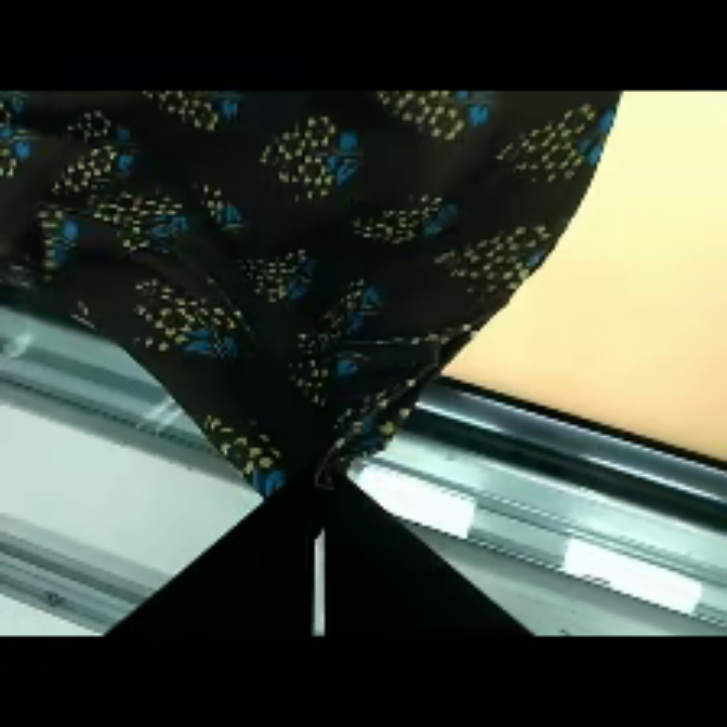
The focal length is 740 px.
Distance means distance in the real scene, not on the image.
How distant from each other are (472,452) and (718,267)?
11.1cm

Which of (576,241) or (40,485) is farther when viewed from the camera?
(40,485)

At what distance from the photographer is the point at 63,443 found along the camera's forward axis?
0.369m

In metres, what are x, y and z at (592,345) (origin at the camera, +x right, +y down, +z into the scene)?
(0.103, -0.022, 0.278)

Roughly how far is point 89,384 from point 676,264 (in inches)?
10.07

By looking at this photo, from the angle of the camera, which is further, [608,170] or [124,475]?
[124,475]

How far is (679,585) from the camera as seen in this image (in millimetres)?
296

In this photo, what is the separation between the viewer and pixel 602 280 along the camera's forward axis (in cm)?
27.1

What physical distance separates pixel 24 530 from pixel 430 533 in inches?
8.54

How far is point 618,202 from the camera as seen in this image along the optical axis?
262 mm

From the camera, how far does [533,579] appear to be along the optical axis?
314 mm

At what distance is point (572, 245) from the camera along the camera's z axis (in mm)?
270

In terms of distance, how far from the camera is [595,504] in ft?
0.974

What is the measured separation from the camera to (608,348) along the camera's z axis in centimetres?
27.7

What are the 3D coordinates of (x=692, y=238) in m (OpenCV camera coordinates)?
(0.131, -0.057, 0.259)

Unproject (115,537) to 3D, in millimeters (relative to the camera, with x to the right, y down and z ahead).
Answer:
(-101, 67, 376)

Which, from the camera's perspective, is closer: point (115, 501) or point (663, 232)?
point (663, 232)

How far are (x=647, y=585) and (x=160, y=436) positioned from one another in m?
0.220

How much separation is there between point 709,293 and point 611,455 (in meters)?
0.069

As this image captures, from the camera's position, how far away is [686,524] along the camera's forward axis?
0.288 metres

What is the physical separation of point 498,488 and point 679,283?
10.4 cm
